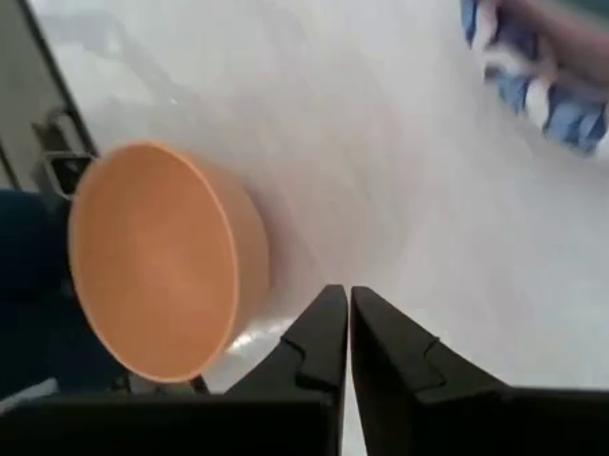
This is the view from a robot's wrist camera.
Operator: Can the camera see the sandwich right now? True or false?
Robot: false
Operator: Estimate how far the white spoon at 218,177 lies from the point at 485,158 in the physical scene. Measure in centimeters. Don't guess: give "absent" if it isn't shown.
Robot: absent
Operator: How far is it from the point at 178,107 over to the orange bowl at 165,261 (centimeters)? Don't guess: give "absent" if it isn't shown.
Robot: approximately 14.0 cm
